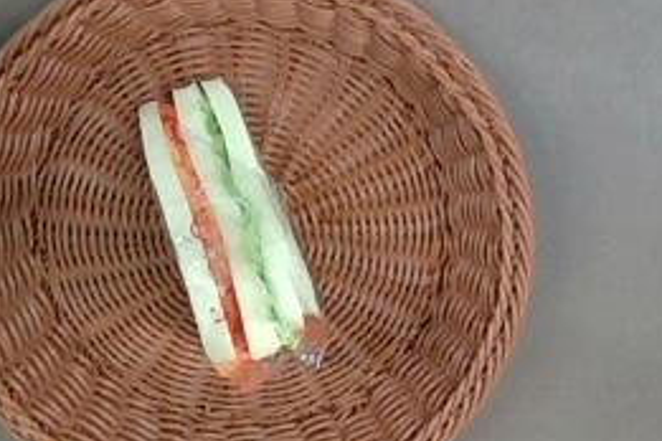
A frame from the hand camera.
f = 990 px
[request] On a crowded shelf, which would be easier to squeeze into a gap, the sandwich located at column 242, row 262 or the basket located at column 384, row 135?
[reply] the sandwich
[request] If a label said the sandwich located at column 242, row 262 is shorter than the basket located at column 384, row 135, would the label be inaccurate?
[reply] no
